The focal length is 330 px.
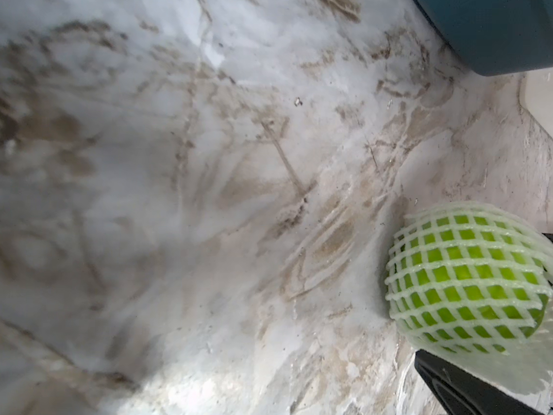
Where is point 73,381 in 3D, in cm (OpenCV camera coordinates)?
(-5.6, 4.7, 9.9)

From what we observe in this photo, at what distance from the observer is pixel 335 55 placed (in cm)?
15.1

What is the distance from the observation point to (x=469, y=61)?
200 mm

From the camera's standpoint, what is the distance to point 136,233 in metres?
0.107

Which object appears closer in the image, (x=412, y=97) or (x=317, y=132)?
(x=317, y=132)

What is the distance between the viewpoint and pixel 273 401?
138mm

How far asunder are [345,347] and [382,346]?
0.034 meters

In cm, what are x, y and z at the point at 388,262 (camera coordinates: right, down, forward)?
(6.6, 3.0, 18.1)

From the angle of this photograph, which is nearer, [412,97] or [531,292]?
[531,292]

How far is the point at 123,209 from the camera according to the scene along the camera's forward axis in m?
0.105

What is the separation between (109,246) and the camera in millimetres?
104

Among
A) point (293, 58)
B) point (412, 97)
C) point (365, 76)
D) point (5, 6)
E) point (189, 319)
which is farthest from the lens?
point (412, 97)

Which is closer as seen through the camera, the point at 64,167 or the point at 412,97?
the point at 64,167

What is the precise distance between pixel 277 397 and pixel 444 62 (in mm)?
208

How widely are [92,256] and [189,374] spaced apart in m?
0.049

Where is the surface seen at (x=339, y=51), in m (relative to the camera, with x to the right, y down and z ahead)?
(0.029, -0.064, 0.152)

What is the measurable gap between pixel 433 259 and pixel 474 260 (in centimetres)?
1.9

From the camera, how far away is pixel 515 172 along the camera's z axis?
0.298 m

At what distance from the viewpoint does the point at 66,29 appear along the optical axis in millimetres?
98

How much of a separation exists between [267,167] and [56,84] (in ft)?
0.210

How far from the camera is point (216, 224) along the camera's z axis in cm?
12.2

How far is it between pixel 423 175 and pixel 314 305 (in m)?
0.110

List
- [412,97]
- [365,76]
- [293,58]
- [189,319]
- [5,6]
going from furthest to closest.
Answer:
[412,97] > [365,76] > [293,58] > [189,319] > [5,6]
